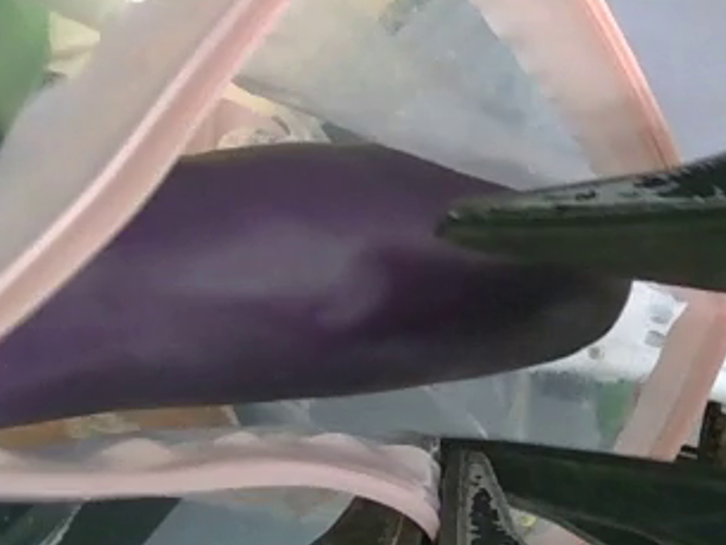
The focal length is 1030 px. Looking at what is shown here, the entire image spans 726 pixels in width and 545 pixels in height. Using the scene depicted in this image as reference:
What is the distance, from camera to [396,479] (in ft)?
0.403

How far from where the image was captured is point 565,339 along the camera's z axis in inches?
7.09

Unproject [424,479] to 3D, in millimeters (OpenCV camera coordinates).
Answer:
(8, 25, 124)

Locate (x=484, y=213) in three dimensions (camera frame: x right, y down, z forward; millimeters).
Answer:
(19, -9, 158)

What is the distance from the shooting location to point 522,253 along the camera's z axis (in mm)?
160

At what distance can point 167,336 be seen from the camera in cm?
15.2

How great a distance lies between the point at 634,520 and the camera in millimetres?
138

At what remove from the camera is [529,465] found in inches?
5.74

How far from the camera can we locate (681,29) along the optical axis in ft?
2.194

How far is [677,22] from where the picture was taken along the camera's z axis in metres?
0.668

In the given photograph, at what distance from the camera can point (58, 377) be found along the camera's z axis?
0.478 ft
